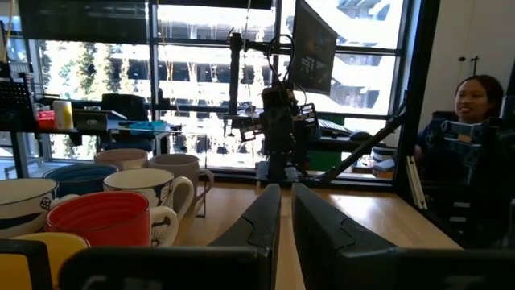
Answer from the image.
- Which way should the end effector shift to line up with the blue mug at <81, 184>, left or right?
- For the blue mug at <81, 184>, it's left.
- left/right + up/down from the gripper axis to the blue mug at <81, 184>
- It's 22.9 cm to the left and 9.6 cm down in the gripper's frame.
